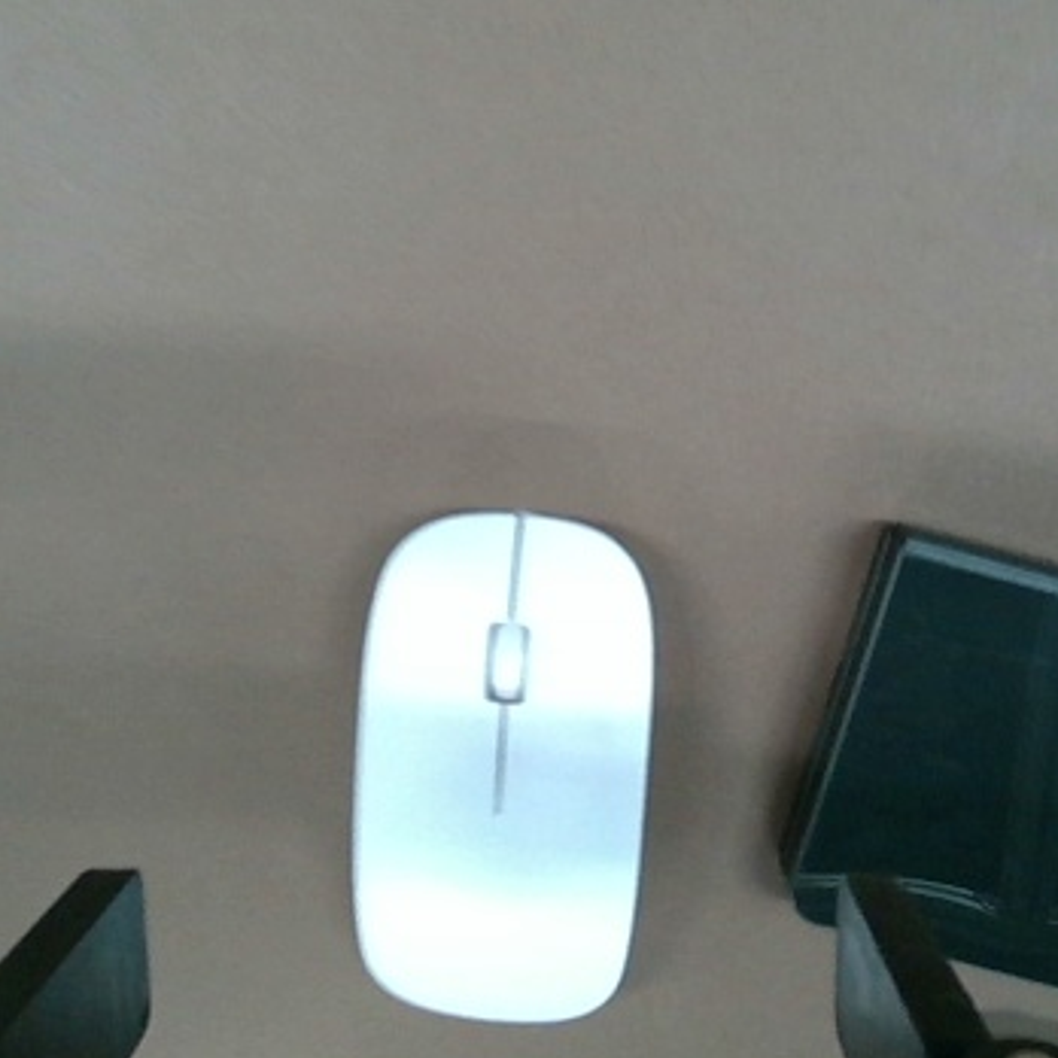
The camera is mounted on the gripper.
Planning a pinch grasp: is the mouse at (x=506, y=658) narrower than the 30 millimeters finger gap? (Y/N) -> N
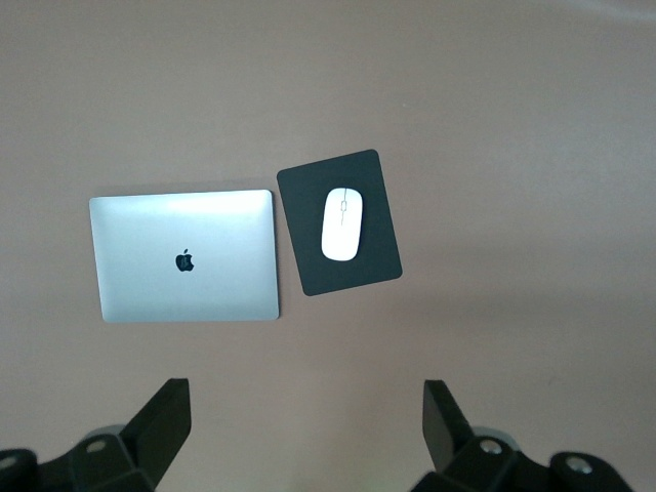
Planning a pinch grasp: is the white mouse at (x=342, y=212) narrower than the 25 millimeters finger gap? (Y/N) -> N
